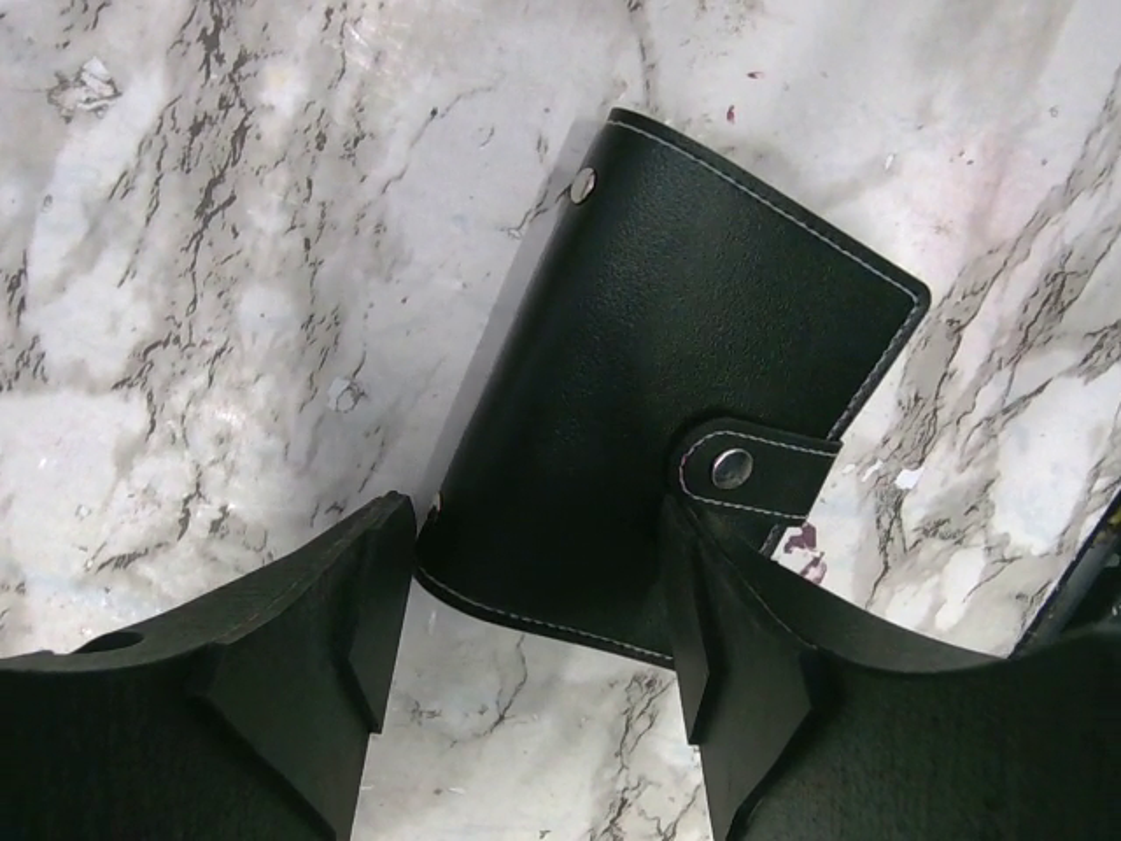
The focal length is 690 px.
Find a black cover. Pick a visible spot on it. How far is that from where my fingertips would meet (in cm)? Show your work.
Where the fingertips would meet: at (535, 516), depth ≈ 14.9 cm
Black cover: at (694, 298), depth ≈ 13.3 cm
Ahead = object depth - fingertip depth = 13.3 - 14.9 = -1.6 cm
Right of the fingertips ≈ 3.1 cm
Down from the fingertips ≈ -4.4 cm
Distance = √(ahead² + right² + down²) = √((-1.6)² + 3.1² + (-4.4)²) = 5.6 cm
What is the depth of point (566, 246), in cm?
13.1
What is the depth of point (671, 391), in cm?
13.8
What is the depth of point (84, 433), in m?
0.14
